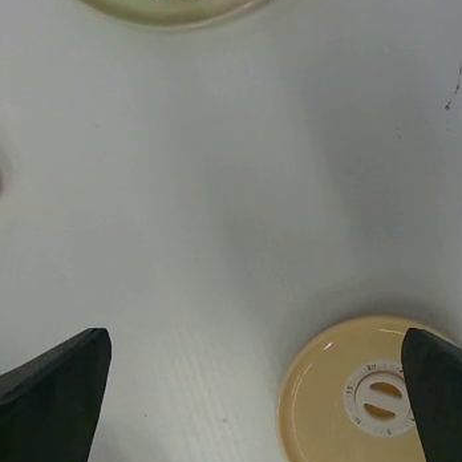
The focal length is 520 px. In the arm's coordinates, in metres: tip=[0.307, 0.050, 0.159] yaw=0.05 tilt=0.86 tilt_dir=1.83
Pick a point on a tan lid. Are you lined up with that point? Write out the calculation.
Tan lid: at (348, 433)
Where the gripper would land, going straight down: (319, 299)
Gap right in the picture ≈ 0.016 m
Gap up in the picture ≈ -0.073 m
Picture right, in the arm's axes = (cos(yaw), sin(yaw)) = (cos(0.05), sin(0.05)) = (0.999, 0.050)
Picture up, in the arm's axes = (-sin(yaw), cos(yaw)) = (-0.050, 0.999)
Move = gap right · picture right + gap up · picture up = 0.016 · (0.999, 0.050) + (-0.073) · (-0.050, 0.999) = (0.020, -0.072) m
Target = tip + move = (0.307, 0.050) + (0.020, -0.072) = (0.327, -0.022) m
Distance to move = √(0.020² + (-0.072)²) = 0.075 m
Lined up (within 0.02 m)? 0.075 ≥ 0.02, so no
